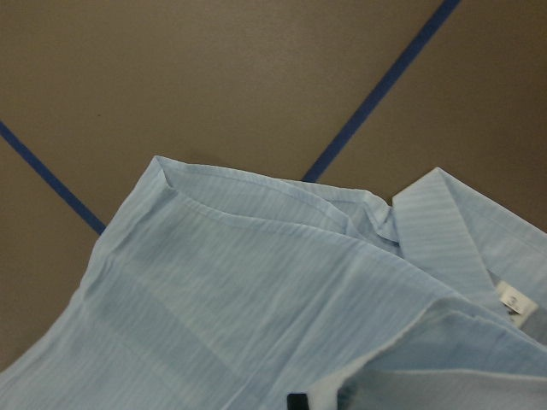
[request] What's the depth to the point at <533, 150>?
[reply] About 262 mm.
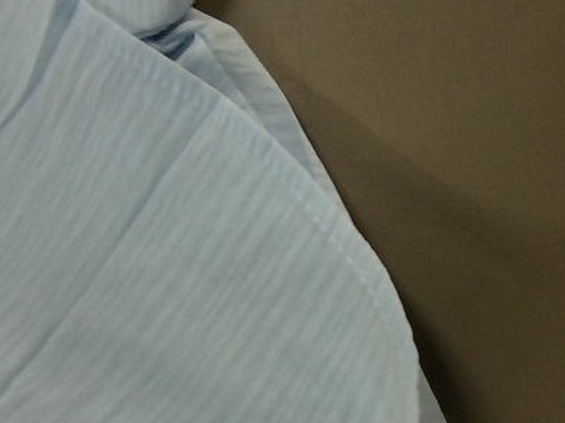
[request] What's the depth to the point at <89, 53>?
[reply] About 216 mm.
